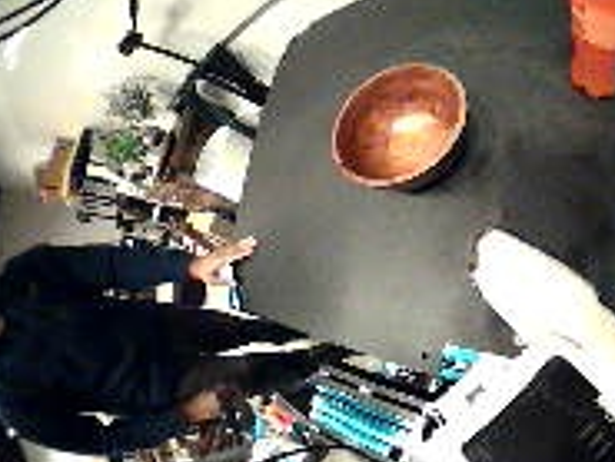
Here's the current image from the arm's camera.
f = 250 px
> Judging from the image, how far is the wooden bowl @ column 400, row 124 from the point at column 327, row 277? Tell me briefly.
277 mm
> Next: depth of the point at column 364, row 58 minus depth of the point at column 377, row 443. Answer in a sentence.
That's about 147 mm.
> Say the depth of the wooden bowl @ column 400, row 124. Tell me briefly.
Roughly 374 mm from the viewpoint.
